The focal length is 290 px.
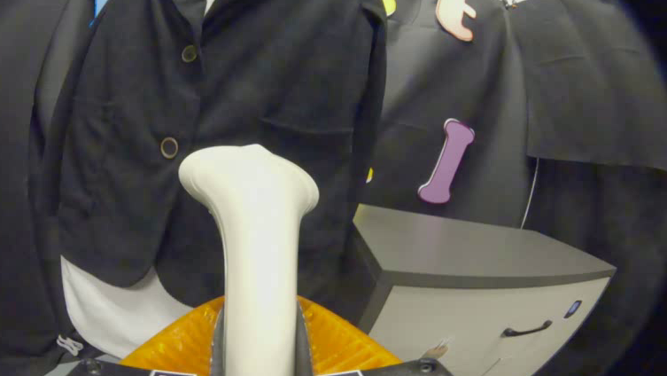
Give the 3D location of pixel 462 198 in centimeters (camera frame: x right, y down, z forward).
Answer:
(44.4, 3.9, 89.5)

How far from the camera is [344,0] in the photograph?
306 mm

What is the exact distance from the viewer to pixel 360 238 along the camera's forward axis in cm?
32.0

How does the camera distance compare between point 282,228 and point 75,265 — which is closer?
point 282,228

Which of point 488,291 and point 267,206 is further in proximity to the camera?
point 488,291

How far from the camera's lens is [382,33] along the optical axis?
0.342 m

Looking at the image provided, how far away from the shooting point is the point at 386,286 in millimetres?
244

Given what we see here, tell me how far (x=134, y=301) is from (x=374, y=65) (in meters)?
0.462

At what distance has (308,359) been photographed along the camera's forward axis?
8.3 cm

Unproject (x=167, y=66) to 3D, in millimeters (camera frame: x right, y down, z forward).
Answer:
(-178, -162, 255)

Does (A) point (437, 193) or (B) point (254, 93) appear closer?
(B) point (254, 93)

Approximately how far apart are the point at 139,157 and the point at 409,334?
0.368 meters

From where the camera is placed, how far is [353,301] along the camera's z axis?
0.271m

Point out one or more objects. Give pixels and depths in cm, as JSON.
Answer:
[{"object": "black jacket", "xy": [230, 100], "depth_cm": 27.2}, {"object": "white shirt", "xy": [114, 309], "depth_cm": 24.7}, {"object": "grey-topped cabinet", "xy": [470, 278], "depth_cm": 26.0}, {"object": "cream garment steamer", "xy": [255, 278], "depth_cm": 11.6}]

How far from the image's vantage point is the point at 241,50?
0.894 ft

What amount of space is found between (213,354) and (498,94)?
1.094 m

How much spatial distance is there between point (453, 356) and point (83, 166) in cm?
54.0

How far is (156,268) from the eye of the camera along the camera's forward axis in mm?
260
